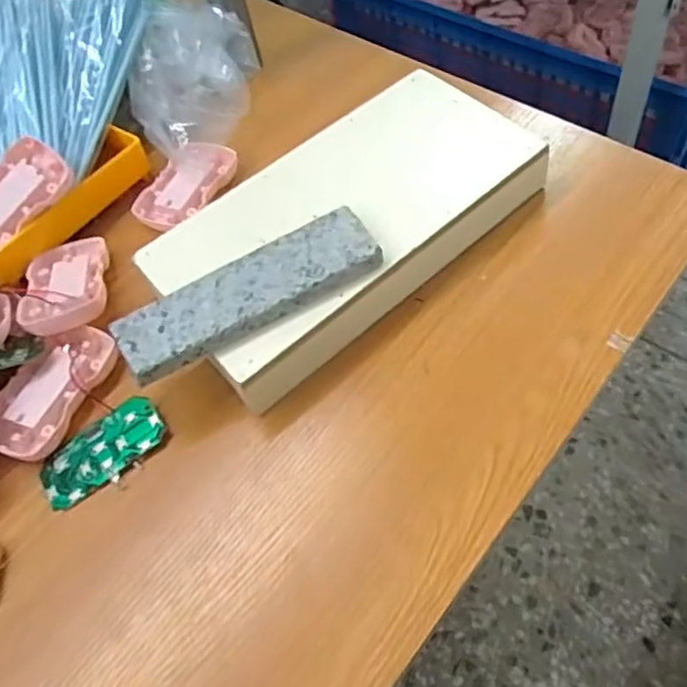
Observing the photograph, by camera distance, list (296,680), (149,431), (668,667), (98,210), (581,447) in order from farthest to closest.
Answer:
(581,447), (668,667), (98,210), (149,431), (296,680)

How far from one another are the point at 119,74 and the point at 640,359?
1033mm

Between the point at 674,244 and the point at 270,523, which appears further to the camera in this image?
the point at 674,244

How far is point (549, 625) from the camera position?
102.8 cm

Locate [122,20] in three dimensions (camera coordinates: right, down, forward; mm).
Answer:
(-187, -277, 546)

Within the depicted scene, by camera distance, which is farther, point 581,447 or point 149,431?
point 581,447

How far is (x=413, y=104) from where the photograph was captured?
1.596 feet

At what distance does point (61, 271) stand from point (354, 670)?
337 millimetres

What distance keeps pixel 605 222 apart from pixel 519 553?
29.70 inches

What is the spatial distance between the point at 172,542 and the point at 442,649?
76.4 cm

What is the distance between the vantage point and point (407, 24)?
1291 mm

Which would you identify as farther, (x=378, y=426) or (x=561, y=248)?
(x=561, y=248)

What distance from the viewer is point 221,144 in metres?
0.539

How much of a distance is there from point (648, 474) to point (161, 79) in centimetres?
98.4

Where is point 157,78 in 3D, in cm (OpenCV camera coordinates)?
(-15.9, -23.0, 55.6)

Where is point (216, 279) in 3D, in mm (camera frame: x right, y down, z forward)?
(-76, -41, 409)

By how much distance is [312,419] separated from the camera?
1.360ft

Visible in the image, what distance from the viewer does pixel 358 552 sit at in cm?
37.0

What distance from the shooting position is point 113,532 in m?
0.401

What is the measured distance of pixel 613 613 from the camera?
1025 mm

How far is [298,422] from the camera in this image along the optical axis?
41.5 cm

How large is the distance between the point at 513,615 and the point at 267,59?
87.3 centimetres

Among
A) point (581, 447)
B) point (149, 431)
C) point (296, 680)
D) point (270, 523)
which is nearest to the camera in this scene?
point (296, 680)
